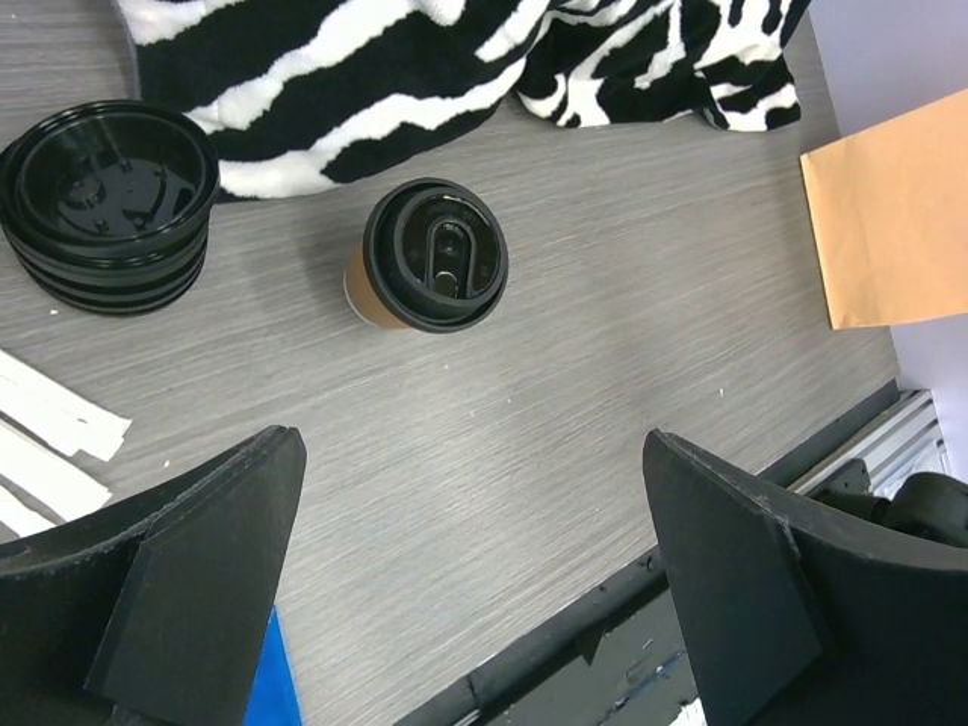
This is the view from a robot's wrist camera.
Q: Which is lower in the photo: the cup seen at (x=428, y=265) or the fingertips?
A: the fingertips
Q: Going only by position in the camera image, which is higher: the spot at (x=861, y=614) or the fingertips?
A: the fingertips
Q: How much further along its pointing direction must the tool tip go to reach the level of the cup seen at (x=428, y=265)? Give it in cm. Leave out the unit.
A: 16.6
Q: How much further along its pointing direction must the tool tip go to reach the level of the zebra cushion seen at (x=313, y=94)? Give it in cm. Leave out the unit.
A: 26.2
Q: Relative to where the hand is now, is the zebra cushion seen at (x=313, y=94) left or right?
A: left
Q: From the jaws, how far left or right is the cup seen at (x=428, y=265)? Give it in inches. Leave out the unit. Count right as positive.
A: -1.0
